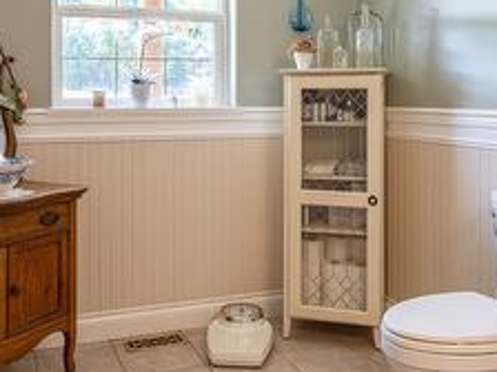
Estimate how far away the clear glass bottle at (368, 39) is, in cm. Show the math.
Opposite edges: (366, 3), (366, 68)
True size ≈ 31.9 cm
Apparent size = 68 - 3 = 65 px
Focal length ≈ 590 px
Distance from the camera = focal length · true size / apparent size = 590 · 31.9 / 65 = 289.6 cm
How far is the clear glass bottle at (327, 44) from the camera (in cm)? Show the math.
Opposite edges: (328, 14), (328, 68)
True size ≈ 27.7 cm
Apparent size = 68 - 14 = 54 px
Distance from the camera = focal length · true size / apparent size = 590 · 27.7 / 54 = 302.6 cm
